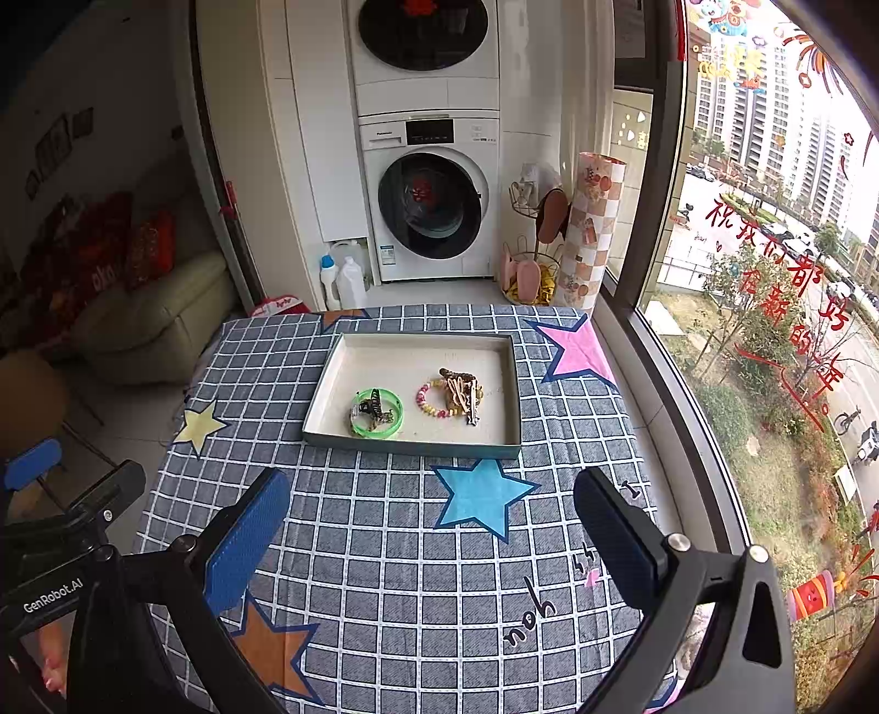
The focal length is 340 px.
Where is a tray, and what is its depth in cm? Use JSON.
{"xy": [398, 363], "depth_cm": 54.9}
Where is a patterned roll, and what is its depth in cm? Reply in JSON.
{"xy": [599, 174], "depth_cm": 82.6}
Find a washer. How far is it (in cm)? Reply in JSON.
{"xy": [432, 172], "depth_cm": 116.1}
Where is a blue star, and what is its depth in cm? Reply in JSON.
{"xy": [483, 492], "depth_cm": 39.4}
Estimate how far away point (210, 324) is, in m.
1.237
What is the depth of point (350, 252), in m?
1.563
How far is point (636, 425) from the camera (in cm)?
107.8
